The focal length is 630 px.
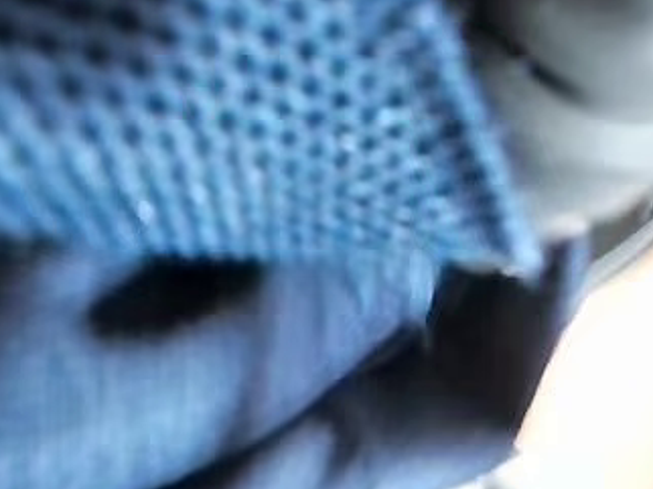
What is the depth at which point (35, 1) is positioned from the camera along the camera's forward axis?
0.06 metres

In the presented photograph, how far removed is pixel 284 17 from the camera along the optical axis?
61 mm

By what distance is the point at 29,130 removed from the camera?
0.221ft

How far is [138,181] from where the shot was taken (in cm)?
7.7

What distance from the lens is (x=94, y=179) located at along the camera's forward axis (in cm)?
7.4

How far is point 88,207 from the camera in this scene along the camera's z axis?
76 millimetres

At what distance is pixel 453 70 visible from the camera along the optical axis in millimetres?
71
